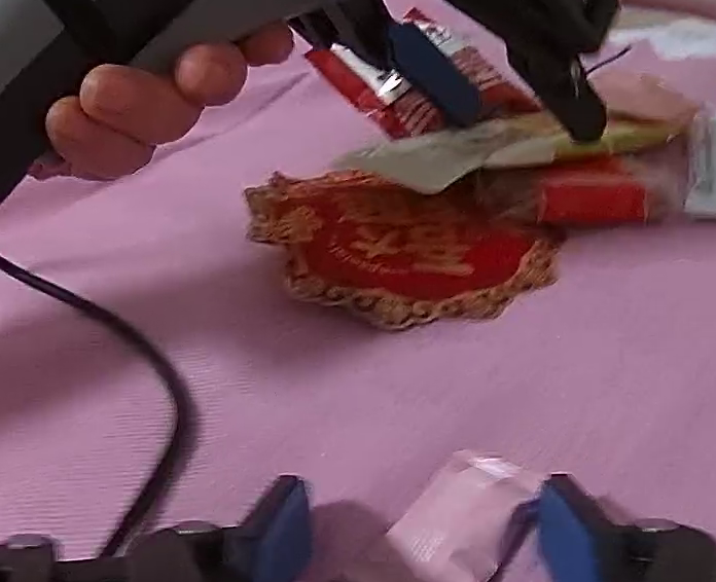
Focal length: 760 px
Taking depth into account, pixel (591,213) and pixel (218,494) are 6.6 inches apart.
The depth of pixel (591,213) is 10.6 inches.
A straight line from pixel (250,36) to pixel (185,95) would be 1.0 inches long.
